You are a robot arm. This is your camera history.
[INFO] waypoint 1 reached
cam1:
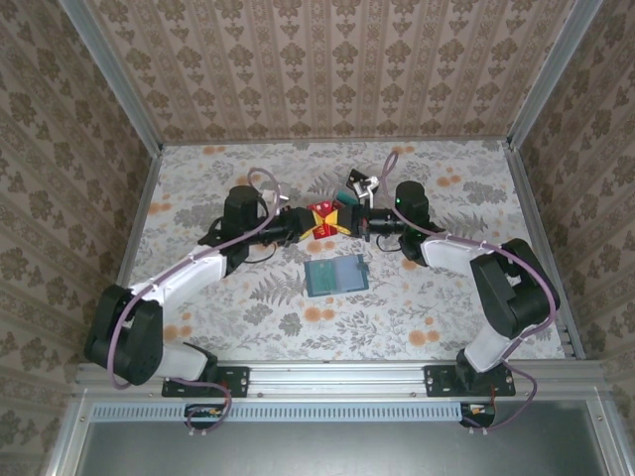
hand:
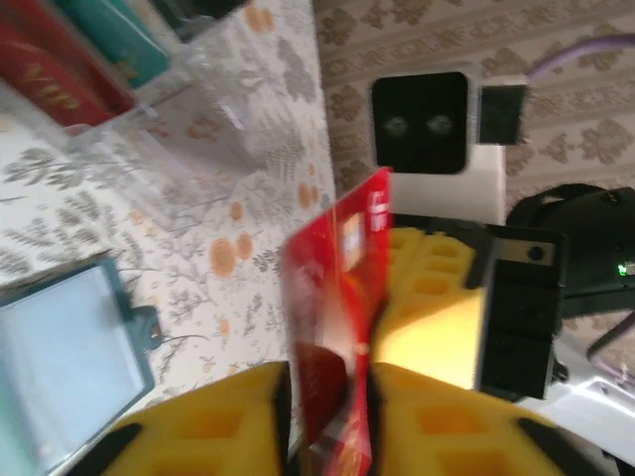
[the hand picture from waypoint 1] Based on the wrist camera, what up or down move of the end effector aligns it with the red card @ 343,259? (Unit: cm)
3.5 up

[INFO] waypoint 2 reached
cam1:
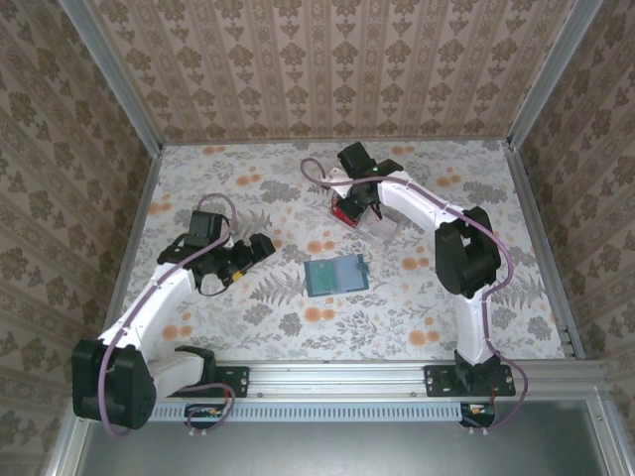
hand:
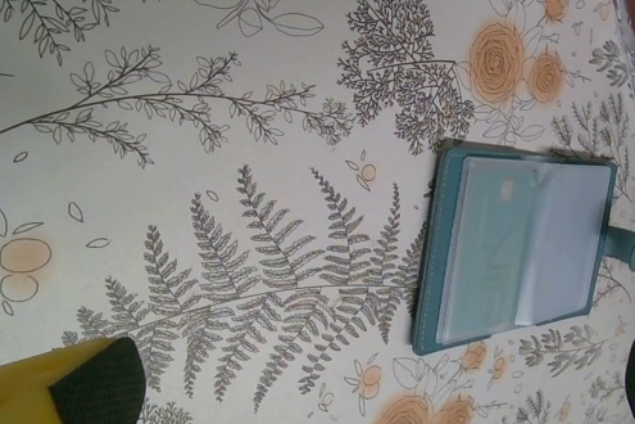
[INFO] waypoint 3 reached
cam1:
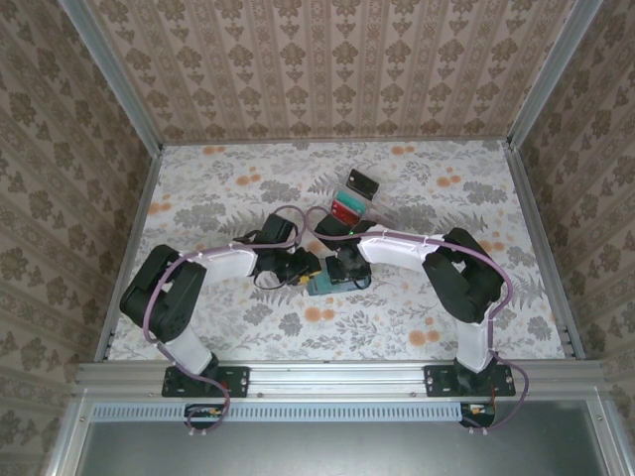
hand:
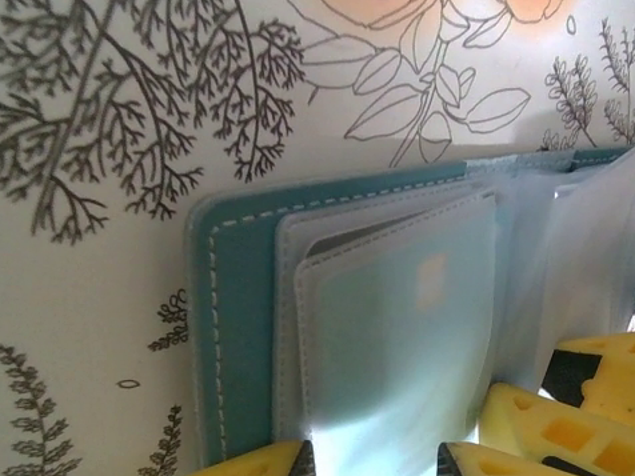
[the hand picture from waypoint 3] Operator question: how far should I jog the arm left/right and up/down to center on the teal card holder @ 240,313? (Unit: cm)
2.1 to the left / 3.1 up

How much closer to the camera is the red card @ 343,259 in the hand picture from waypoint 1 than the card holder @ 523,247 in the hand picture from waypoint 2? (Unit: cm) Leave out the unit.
19.9

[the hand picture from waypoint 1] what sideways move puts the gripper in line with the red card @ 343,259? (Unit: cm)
0.3 to the right

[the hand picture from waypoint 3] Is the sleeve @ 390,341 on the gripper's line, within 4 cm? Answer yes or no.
Yes

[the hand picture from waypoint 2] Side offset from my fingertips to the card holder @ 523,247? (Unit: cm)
8.1 to the right

